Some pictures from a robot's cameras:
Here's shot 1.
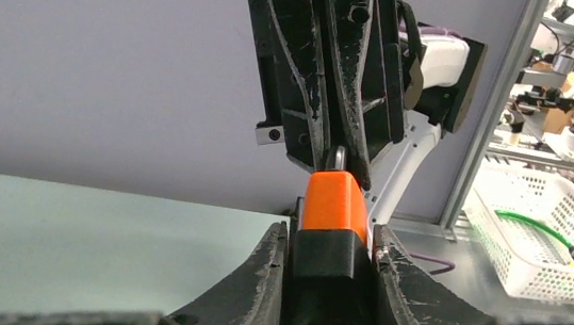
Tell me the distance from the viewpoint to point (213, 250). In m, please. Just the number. 0.739
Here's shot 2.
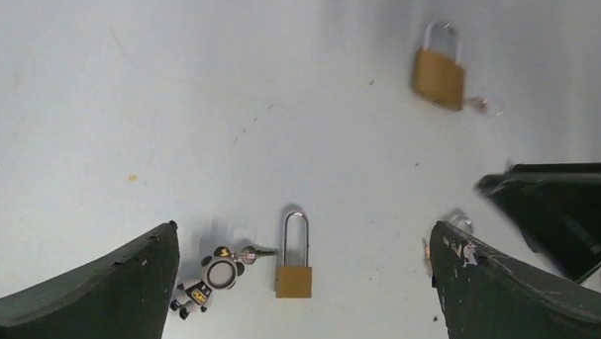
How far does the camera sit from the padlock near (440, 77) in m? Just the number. 0.455
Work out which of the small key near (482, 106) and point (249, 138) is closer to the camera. point (249, 138)
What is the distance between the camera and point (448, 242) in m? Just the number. 0.128
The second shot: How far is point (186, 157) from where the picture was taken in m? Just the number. 0.334
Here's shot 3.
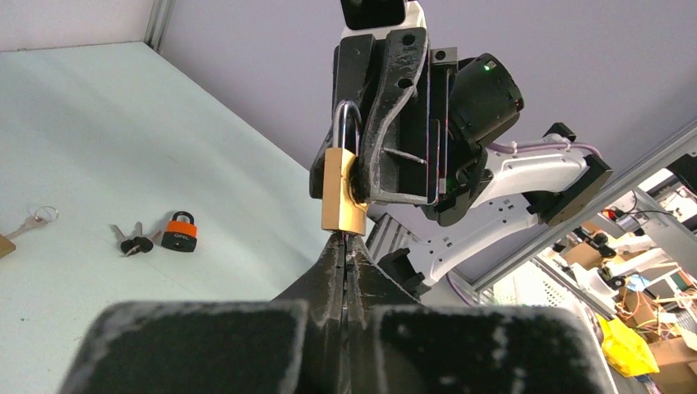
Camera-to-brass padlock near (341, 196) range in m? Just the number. 0.133
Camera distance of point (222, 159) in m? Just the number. 0.710
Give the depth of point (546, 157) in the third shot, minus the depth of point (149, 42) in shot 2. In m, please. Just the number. 0.069
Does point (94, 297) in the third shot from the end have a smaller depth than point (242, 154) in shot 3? Yep.
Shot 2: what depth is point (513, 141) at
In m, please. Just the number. 0.519
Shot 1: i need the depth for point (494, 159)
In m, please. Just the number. 1.234
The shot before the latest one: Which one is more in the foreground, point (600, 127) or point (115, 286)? point (115, 286)
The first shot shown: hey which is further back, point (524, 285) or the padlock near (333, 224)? point (524, 285)
